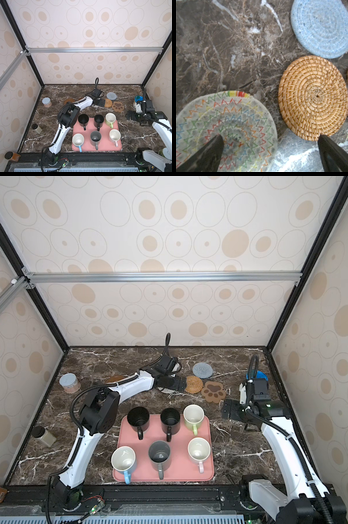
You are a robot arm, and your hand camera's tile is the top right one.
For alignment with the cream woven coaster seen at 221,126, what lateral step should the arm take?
5.1 cm left
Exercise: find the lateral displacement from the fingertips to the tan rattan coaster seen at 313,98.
5.8 cm right
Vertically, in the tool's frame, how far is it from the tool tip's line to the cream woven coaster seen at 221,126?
0.8 cm up
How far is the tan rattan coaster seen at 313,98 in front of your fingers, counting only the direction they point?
4.6 cm
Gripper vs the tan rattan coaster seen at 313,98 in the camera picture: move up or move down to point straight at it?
up
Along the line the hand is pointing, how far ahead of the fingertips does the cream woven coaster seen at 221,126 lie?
1.1 cm
